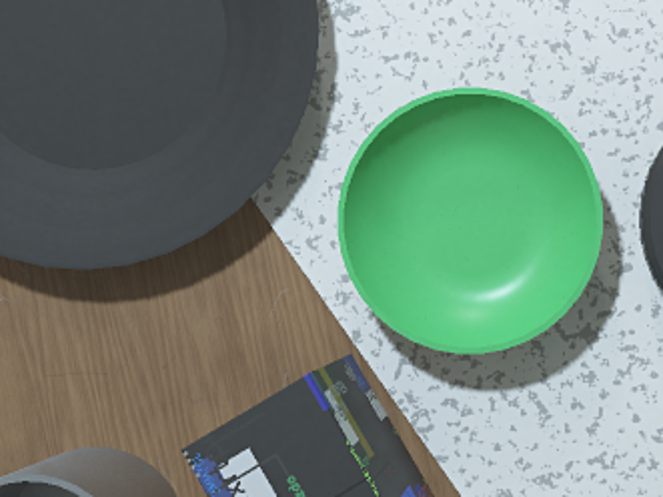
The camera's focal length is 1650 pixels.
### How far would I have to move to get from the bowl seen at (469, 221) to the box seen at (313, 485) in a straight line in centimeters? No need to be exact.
17 centimeters.

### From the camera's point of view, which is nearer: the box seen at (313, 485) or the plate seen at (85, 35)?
The box.

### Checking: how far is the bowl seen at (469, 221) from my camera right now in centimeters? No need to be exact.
79 centimeters.

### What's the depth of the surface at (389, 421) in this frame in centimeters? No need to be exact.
80 centimeters.

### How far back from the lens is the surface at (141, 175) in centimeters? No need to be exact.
81 centimeters.

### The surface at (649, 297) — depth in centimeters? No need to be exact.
78 centimeters.

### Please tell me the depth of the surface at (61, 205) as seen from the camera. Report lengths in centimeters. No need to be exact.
81 centimeters.

